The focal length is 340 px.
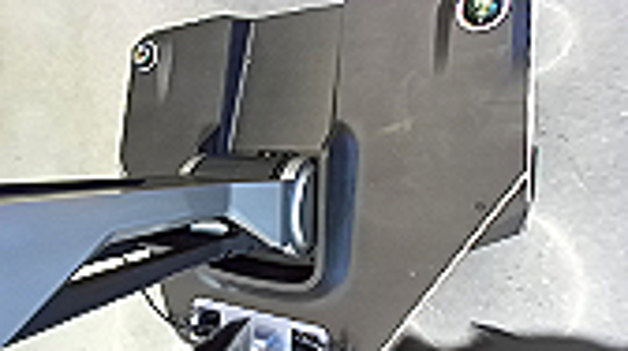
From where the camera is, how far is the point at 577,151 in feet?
1.89

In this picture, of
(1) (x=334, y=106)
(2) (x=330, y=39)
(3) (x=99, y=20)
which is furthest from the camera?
(3) (x=99, y=20)

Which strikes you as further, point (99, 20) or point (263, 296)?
point (99, 20)

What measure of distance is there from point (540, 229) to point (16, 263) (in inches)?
27.75

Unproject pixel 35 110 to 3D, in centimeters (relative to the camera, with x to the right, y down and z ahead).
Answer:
(-99.3, -23.5, 120.6)

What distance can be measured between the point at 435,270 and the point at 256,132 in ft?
1.08

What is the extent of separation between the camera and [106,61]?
1045mm

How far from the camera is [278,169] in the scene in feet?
1.26

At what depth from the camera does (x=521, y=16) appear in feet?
1.22

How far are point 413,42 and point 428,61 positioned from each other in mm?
32

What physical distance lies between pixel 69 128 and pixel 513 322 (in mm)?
1355

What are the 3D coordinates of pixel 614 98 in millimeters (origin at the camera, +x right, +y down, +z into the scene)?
(498, -127, 556)

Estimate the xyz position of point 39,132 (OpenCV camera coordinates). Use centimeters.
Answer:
(-96.2, -15.2, 118.5)

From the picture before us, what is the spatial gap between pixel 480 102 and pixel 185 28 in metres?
0.49

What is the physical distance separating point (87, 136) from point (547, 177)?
4.068 feet

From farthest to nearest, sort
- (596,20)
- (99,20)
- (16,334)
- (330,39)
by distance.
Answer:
1. (99,20)
2. (596,20)
3. (330,39)
4. (16,334)

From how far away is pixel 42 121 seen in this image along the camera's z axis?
1183 millimetres

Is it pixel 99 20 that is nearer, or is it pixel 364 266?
pixel 364 266

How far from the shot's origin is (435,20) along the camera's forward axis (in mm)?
410

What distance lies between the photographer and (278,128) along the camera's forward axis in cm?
51.9

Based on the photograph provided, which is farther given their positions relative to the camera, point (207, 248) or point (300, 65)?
point (300, 65)

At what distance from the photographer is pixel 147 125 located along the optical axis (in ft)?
1.97

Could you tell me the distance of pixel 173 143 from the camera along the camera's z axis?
1.863 ft
